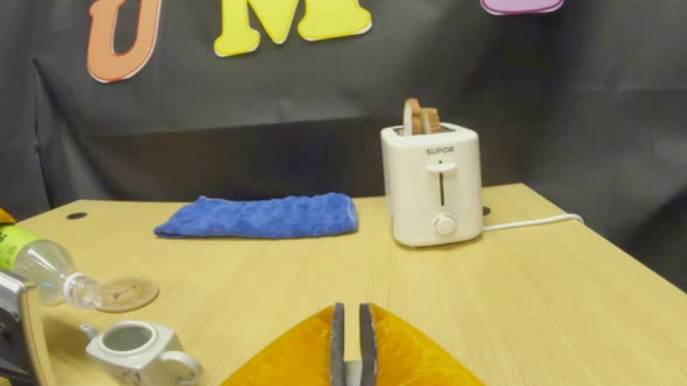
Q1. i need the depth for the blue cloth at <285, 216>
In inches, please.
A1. Estimated at 23.9 in.

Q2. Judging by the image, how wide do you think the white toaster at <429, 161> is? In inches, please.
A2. Roughly 5.0 in.

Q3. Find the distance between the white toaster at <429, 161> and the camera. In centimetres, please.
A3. Looks like 45.4 cm.

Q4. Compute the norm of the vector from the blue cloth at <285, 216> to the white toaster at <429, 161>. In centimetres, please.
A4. It comes to 28.7 cm.

